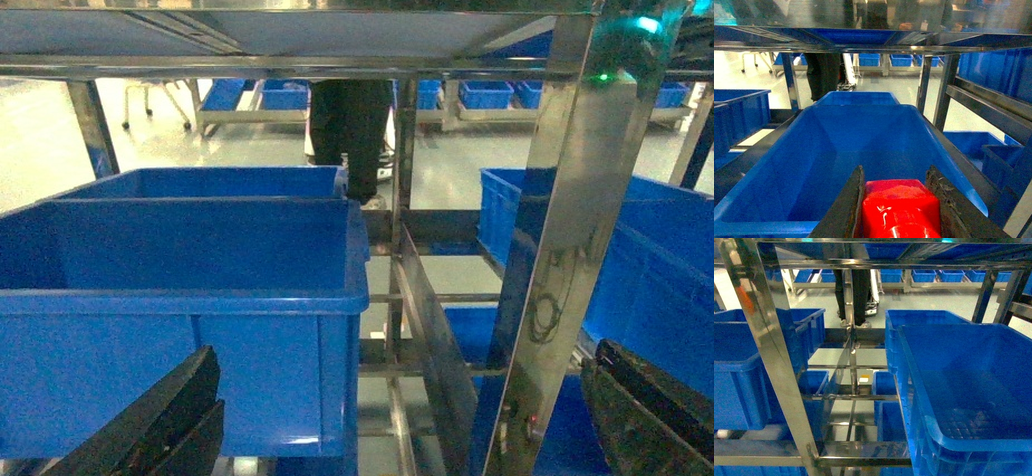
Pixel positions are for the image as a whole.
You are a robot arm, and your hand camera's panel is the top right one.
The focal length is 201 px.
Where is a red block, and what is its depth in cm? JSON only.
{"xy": [900, 208], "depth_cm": 7.6}
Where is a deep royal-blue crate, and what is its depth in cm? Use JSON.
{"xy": [838, 149], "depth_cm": 66.2}
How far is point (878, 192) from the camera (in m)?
0.079
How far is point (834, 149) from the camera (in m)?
0.660
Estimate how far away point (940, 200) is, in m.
0.076
